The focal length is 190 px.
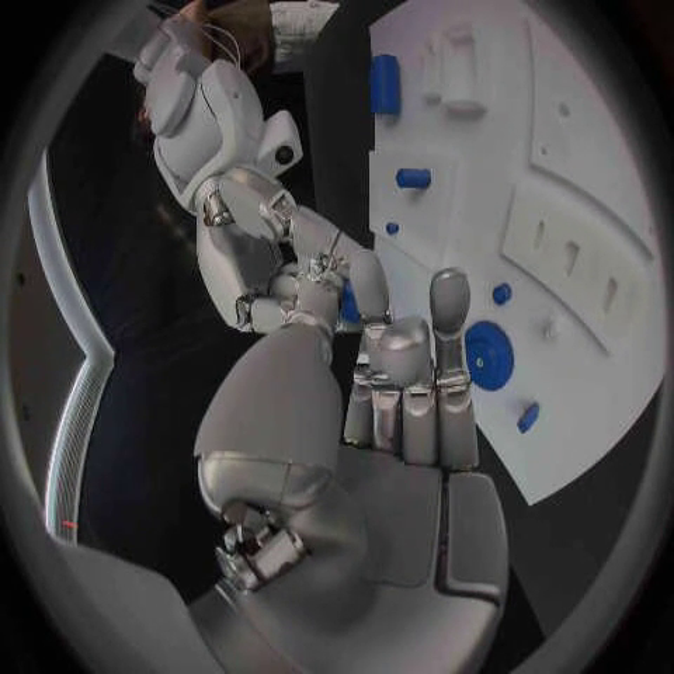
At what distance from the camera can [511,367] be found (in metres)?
0.133
